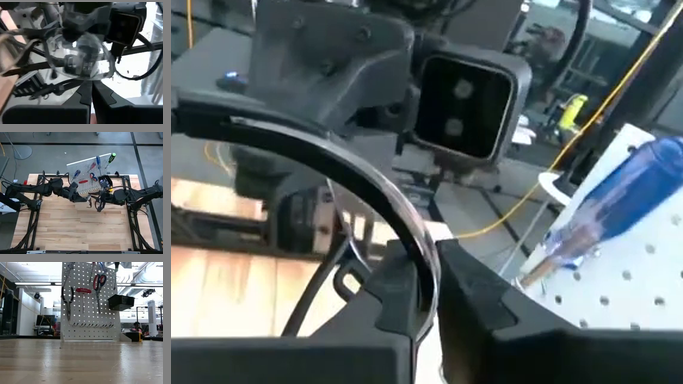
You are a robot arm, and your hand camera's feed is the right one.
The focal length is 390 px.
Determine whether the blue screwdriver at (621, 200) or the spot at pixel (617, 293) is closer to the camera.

The blue screwdriver at (621, 200) is the nearer one.

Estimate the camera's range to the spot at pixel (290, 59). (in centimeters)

That's 14 centimeters.

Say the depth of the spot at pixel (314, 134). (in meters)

The camera is 0.09 meters from the spot at pixel (314, 134).

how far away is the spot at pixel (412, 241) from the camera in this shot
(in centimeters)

Maybe 9 centimeters.

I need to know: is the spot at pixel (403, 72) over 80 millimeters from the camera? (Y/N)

Y

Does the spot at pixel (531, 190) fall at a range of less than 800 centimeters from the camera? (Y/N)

Y

